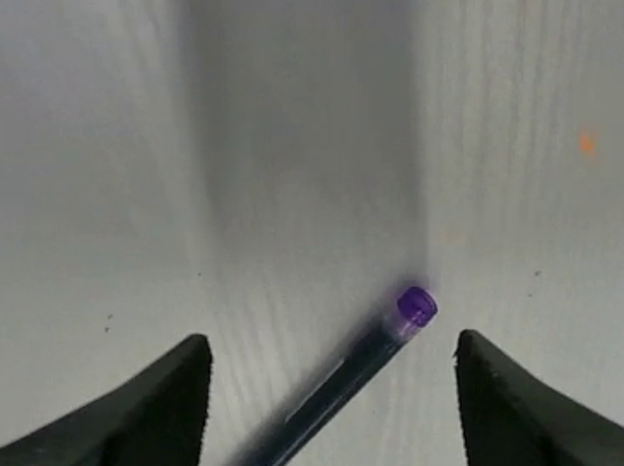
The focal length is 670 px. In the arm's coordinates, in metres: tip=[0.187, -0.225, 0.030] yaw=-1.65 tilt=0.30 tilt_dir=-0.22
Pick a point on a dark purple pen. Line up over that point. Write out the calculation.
Dark purple pen: pixel (412, 311)
Spot straight below the gripper: (324, 281)
Offset right in the image: about 0.023 m
Offset up in the image: about -0.006 m
Image right, in the arm's axes = (cos(yaw), sin(yaw)) = (cos(-1.65), sin(-1.65)) = (-0.079, -0.997)
Image up, in the arm's axes = (-sin(yaw), cos(yaw)) = (0.997, -0.079)
Move = offset right * image right + offset up * image up = 0.023 * (-0.079, -0.997) + (-0.006) * (0.997, -0.079) = (-0.008, -0.022) m
Goal = tip + move = (0.187, -0.225) + (-0.008, -0.022) = (0.179, -0.247) m
Length of the move = sqrt((-0.008)^2 + (-0.022)^2) = 0.023 m
Lined up before moving (within 0.02 m)? 0.023 >= 0.02, so no
